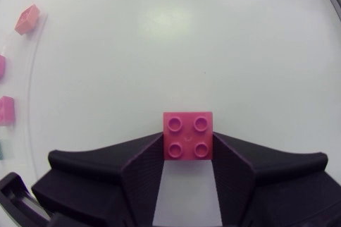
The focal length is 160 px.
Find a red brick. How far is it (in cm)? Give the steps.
Position in the image: (188, 134)
Endpoints: (187, 112), (187, 159)
Apparent size = 159 - 112 = 47 px
Real size ≈ 3.0 cm
Depth = focal length · real size / apparent size = 160 · 3.0 / 47 = 10.2 cm
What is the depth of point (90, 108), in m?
0.122
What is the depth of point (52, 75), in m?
0.123
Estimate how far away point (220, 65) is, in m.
0.136
